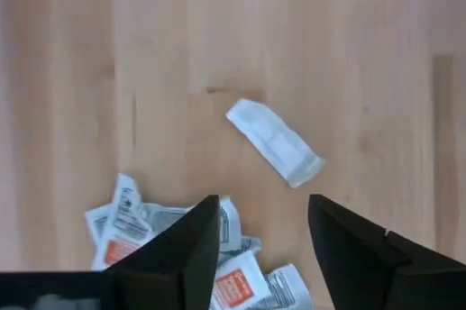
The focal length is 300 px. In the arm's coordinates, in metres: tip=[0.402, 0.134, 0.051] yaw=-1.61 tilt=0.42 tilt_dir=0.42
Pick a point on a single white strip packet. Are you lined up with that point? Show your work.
Single white strip packet: at (276, 145)
Where the gripper would land: (281, 195)
Offset right in the picture ~ -0.002 m
Offset up in the picture ~ 0.028 m
Picture right, in the arm's axes = (cos(yaw), sin(yaw)) = (cos(-1.61), sin(-1.61)) = (-0.039, -0.999)
Picture up, in the arm's axes = (-sin(yaw), cos(yaw)) = (0.999, -0.039)
Move = offset right * picture right + offset up * picture up = -0.002 * (-0.039, -0.999) + 0.028 * (0.999, -0.039) = (0.028, 0.001) m
New position = tip + move = (0.402, 0.134) + (0.028, 0.001) = (0.430, 0.135) m
Distance to move = sqrt(0.028**2 + 0.001**2) = 0.028 m
Lined up (within 0.02 m)? 0.028 >= 0.02, so no
